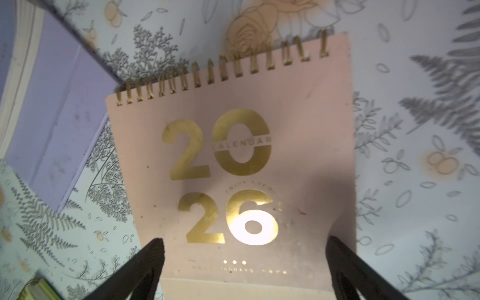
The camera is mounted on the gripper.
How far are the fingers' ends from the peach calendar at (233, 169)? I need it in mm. 41 mm
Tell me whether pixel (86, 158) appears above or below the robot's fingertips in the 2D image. above
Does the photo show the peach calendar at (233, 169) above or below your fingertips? above
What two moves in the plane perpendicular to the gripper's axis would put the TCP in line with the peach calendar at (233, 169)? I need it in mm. 6 mm left and 35 mm up
